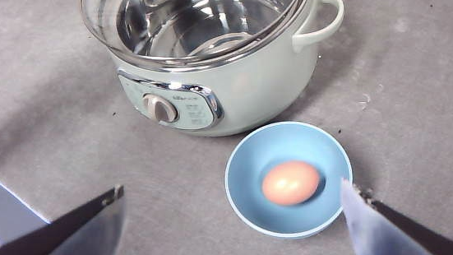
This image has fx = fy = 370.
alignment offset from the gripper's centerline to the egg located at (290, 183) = 53 millimeters to the right / 114 millimeters down
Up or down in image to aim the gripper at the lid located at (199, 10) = up
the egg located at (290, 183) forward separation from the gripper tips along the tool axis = 204 millimeters
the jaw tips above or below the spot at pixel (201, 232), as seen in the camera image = above
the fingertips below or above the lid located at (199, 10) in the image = below
